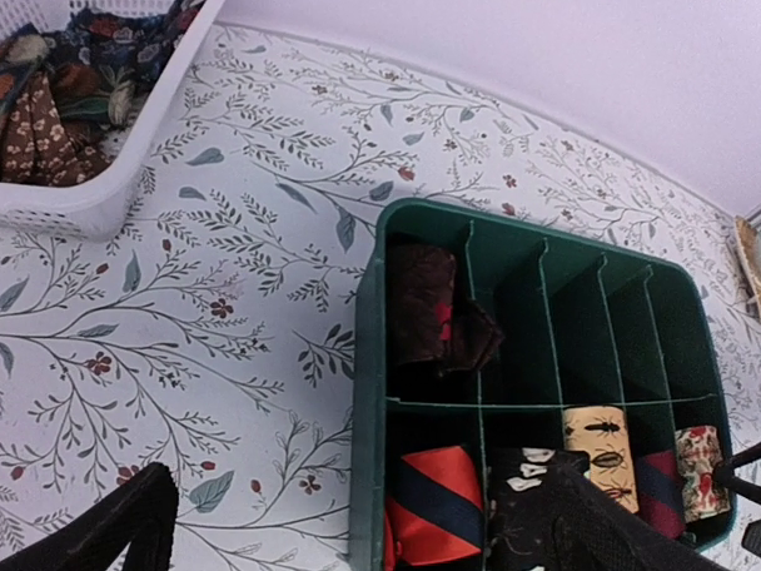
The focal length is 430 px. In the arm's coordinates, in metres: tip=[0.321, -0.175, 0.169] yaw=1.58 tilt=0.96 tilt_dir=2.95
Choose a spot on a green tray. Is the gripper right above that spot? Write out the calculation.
Green tray: pixel (603, 326)
Going straight down, the gripper lands at: (282, 487)
Error right in the picture ≈ 0.213 m
Error up in the picture ≈ 0.099 m
Picture right, in the arm's axes = (cos(yaw), sin(yaw)) = (cos(1.58), sin(1.58)) = (-0.009, 1.000)
Picture up, in the arm's axes = (-sin(yaw), cos(yaw)) = (-1.000, -0.009)
Move = error right × picture right + error up × picture up = 0.213 × (-0.009, 1.000) + 0.099 × (-1.000, -0.009) = (-0.101, 0.212) m
Goal = tip + move = (0.321, -0.175) + (-0.101, 0.212) = (0.220, 0.037) m
Length of the move = √((-0.101)² + 0.212²) = 0.235 m
Lined up (within 0.02 m)? 0.235 ≥ 0.02, so no
